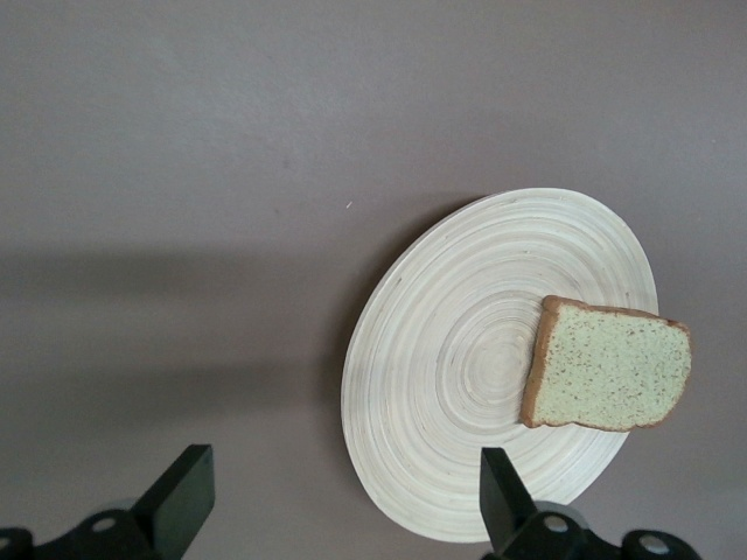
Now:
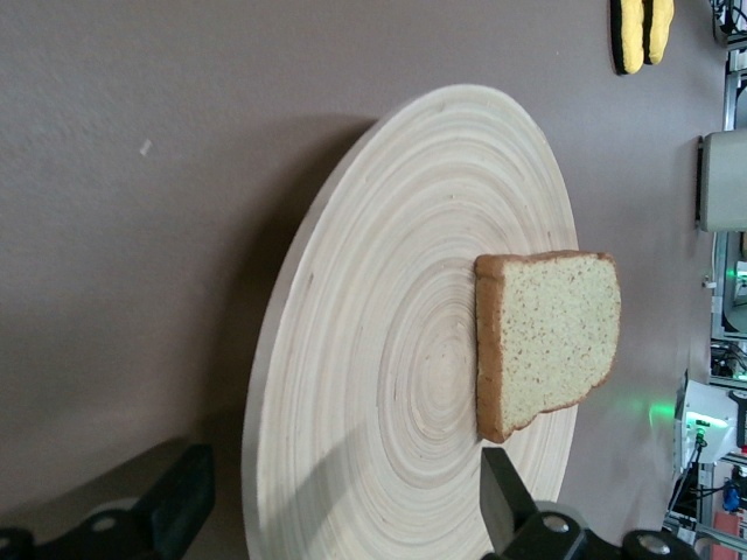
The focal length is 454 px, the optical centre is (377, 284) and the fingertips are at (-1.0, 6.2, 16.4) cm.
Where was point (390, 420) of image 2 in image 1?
[445, 374]
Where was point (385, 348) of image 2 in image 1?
[451, 331]
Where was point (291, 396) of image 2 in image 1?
[377, 329]
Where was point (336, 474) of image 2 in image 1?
[398, 382]
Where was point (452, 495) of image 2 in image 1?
[482, 445]
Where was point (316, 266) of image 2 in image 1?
[404, 275]
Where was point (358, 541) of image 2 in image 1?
[402, 428]
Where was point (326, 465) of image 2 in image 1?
[393, 373]
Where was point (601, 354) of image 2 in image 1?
[654, 403]
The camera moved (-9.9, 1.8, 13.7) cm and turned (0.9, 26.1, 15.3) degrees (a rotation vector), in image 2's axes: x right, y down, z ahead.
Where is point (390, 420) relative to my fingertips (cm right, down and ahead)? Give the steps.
Match in image 1: (445, 374)
Lens distortion: small
With the camera's turn undone = (445, 374) rotated by (-0.9, -26.1, -15.3) degrees = (259, 390)
Disparity in x = 259 - 390 = -131 px
Pixels from centre = 259 - 377 = -118 px
Depth = (focal length × move right - pixels from centre × move ahead) / disparity = (454 × (-9.9) - (-118) × 13.7) / (-131) = (-4494.6 - (-1616.6)) / (-131) = -2878 / (-131) = 22.0 cm
Right of the camera = (x - centre x) × depth / focal length = (390 - 377) × 22.0 / 454 = 0.6 cm
Down from the camera = (y - centre y) × depth / focal length = (420 - 284) × 22.0 / 454 = 6.6 cm
From the fingertips = (right, down, depth) - fingertips = (0.6, 6.6, 22.0) - (-1.0, 6.2, 16.4) = (1.6, 0.4, 5.6) cm
Between the fingers? no
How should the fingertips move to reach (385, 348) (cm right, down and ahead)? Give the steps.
Match in image 1: (451, 331)
Lens distortion: small
With the camera's turn undone = (451, 331) rotated by (-0.9, -26.1, -15.3) degrees = (253, 346)
Disparity in x = 253 - 385 = -132 px
Pixels from centre = 253 - 377 = -124 px
Depth = (focal length × move right - pixels from centre × move ahead) / disparity = (454 × (-9.9) - (-124) × 13.7) / (-132) = (-4494.6 - (-1698.8)) / (-132) = -2795.8 / (-132) = 21.2 cm
Right of the camera = (x - centre x) × depth / focal length = (385 - 377) × 21.2 / 454 = 0.4 cm
Down from the camera = (y - centre y) × depth / focal length = (348 - 284) × 21.2 / 454 = 3.0 cm
From the fingertips = (right, down, depth) - fingertips = (0.4, 3.0, 21.2) - (-1.0, 6.2, 16.4) = (1.4, -3.2, 4.8) cm
Between the fingers? no
